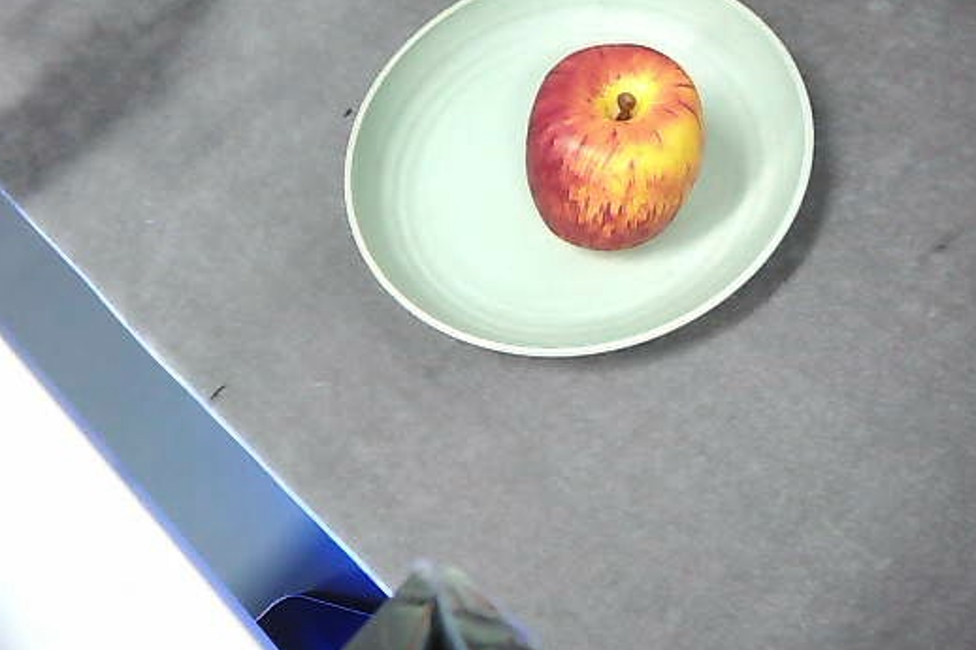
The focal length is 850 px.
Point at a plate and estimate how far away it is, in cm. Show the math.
Location: (453, 238)
Edge pixels: (345, 167), (809, 167)
Size in the image = 809 - 345 = 464 px
Real size ~ 19.6 cm
Distance from the camera = focal length * real size / size in the image = 850 * 19.6 / 464 = 35.9 cm
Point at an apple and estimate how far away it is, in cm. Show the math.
Location: (617, 115)
Edge pixels: (615, 44), (615, 249)
Size in the image = 249 - 44 = 205 px
Real size ~ 7.8 cm
Distance from the camera = focal length * real size / size in the image = 850 * 7.8 / 205 = 32.3 cm
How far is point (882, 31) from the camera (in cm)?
38.3
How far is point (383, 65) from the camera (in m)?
0.439
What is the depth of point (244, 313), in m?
0.405
